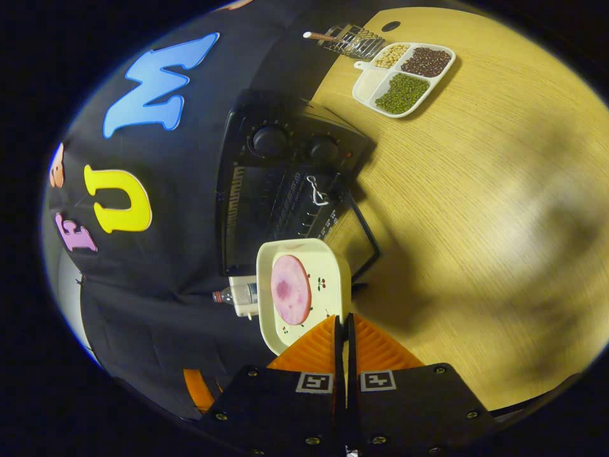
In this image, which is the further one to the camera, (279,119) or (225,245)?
(225,245)

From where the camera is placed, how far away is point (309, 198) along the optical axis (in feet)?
0.876

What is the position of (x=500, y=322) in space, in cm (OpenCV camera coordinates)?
(15.9, 9.2, 9.0)

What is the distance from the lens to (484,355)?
0.304ft

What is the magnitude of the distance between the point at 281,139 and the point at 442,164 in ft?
0.530

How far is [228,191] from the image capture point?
0.231m

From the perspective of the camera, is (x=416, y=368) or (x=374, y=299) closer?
(x=416, y=368)

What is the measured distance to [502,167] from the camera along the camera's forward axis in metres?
0.098

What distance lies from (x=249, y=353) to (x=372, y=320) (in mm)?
1277

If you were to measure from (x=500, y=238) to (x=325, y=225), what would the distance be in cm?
22.2

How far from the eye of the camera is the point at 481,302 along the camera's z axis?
11.4 centimetres

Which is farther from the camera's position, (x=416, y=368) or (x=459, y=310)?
(x=459, y=310)

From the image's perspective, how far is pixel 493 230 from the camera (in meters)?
0.110

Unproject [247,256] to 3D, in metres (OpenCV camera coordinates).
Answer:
(-0.111, 0.059, 0.372)

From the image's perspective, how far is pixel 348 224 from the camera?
10.12 inches

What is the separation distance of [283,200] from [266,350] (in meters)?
1.304

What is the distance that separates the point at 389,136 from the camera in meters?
0.217
